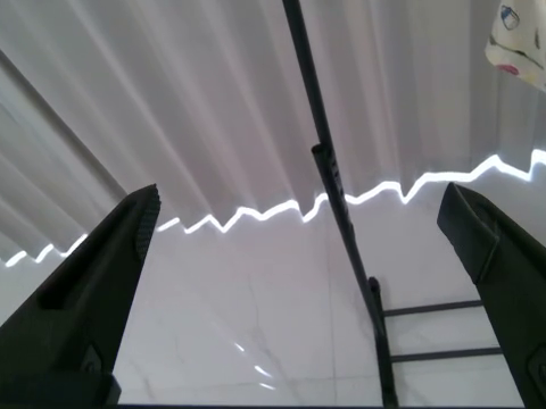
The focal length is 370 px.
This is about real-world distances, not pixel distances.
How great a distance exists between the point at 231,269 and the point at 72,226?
31.88 inches

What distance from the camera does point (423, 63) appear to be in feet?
3.706

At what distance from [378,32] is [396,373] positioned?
96.2cm

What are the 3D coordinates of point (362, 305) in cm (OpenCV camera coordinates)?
(28.9, 32.7, 121.0)

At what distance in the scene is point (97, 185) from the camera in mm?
1489

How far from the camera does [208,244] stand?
1.550 metres

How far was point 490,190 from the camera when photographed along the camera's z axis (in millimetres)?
1336

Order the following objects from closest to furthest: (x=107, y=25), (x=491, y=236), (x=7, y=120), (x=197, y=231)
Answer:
(x=491, y=236) < (x=107, y=25) < (x=7, y=120) < (x=197, y=231)

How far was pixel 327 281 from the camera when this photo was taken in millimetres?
1301

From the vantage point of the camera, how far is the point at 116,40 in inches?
42.52

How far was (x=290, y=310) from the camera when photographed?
126.3 cm

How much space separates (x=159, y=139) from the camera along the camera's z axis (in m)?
1.339

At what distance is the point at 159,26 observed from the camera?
3.462 feet

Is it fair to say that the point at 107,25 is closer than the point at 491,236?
No

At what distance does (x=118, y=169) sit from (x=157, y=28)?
59.6 centimetres

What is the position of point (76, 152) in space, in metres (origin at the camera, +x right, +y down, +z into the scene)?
(-0.736, -0.194, 1.384)

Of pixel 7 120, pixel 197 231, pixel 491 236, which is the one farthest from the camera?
pixel 197 231

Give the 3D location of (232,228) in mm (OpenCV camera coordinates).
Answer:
(-171, 103, 1571)

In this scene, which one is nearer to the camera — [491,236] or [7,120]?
[491,236]

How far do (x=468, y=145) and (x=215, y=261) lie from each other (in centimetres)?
104.9

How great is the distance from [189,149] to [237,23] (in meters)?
0.502

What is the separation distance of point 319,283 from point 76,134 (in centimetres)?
101.4

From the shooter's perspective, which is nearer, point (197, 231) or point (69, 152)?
point (69, 152)
